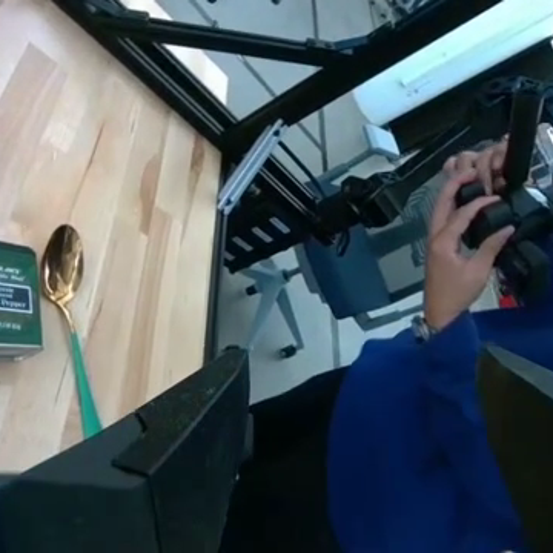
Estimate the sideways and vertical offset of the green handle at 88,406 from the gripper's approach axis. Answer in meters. 0.203 m left / 0.182 m down
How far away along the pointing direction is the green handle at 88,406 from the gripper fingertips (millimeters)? ~254 mm
